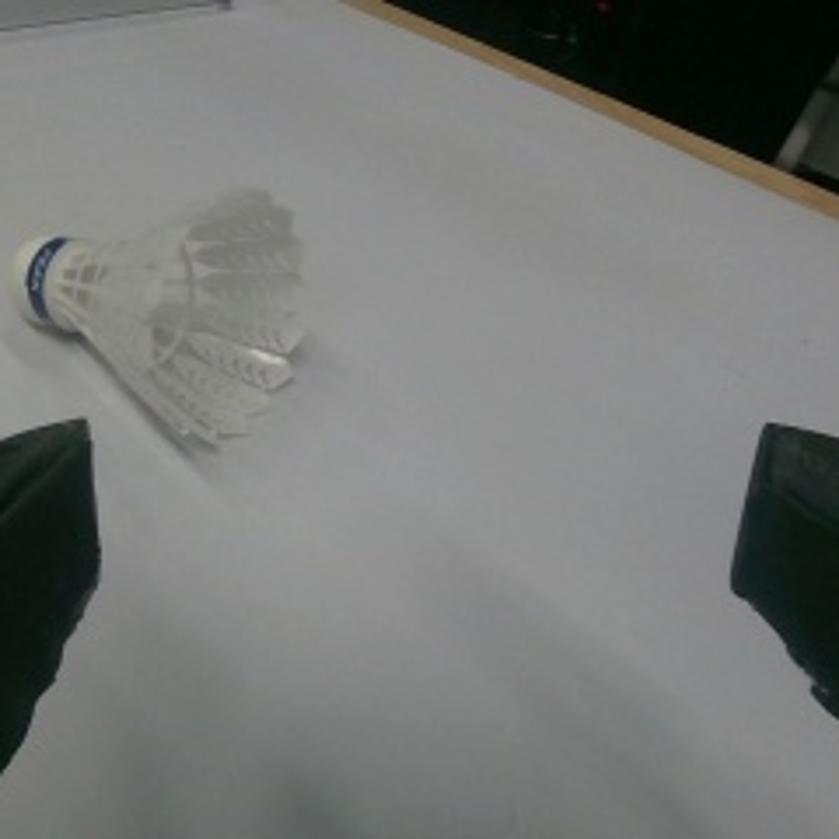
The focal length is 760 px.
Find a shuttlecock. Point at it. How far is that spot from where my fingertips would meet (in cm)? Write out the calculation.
Where the fingertips would meet: pixel (398, 463), depth ≈ 11.2 cm
Shuttlecock: pixel (176, 305), depth ≈ 17.4 cm
Forward = object depth - fingertip depth = 17.4 - 11.2 = 6.2 cm
Right of the fingertips ≈ -4.6 cm
Down from the fingertips ≈ -3.2 cm
Distance = sqrt(forward^2 + right^2 + down^2) = sqrt(6.2^2 + (-4.6)^2 + (-3.2)^2) = 8.4 cm
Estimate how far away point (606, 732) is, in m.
0.158
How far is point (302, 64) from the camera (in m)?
0.402
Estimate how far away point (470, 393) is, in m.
0.230
